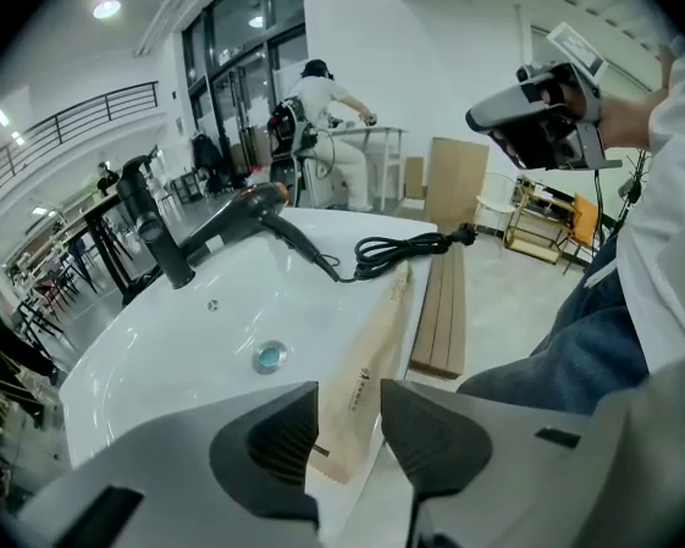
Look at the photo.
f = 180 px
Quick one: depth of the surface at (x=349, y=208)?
Depth: 1.80 metres.
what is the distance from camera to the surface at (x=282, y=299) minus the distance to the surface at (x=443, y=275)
Approximately -0.94 metres.
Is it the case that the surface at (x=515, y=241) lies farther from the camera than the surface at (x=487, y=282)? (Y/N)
Y
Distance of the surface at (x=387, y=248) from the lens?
It's 0.25 metres away.
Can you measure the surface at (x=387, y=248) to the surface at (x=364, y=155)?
Close to 1.61 metres.
